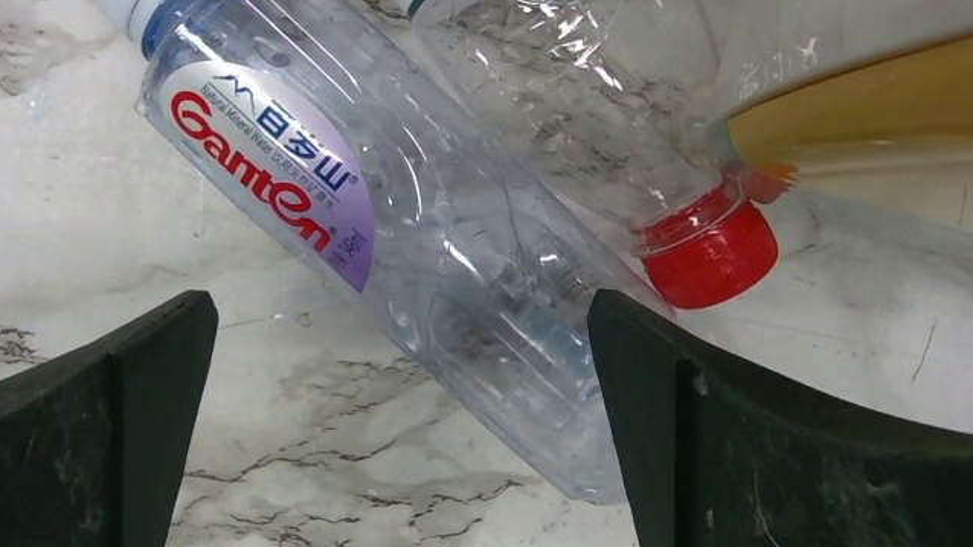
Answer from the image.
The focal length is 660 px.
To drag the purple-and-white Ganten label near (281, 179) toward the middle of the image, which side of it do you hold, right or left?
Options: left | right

right

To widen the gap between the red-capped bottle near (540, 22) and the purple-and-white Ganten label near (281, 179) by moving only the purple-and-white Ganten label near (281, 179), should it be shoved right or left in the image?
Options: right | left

left

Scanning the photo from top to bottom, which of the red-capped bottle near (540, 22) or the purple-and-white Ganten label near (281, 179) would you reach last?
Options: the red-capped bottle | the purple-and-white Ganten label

the purple-and-white Ganten label

